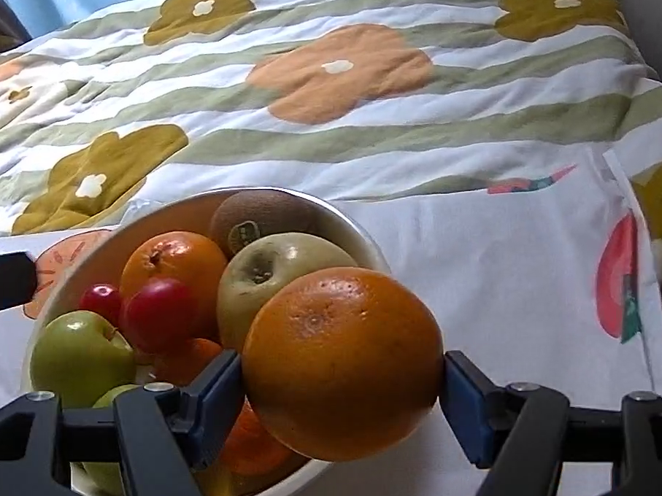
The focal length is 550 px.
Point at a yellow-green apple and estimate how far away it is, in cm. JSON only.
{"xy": [272, 266], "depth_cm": 22.8}
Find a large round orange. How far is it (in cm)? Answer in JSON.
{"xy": [341, 365], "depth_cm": 11.5}
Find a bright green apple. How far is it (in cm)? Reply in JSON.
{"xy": [79, 357], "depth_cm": 22.8}
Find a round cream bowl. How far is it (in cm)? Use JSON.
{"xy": [367, 241], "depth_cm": 26.5}
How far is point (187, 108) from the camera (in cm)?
81.3
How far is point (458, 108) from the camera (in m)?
0.696
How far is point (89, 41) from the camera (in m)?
1.125
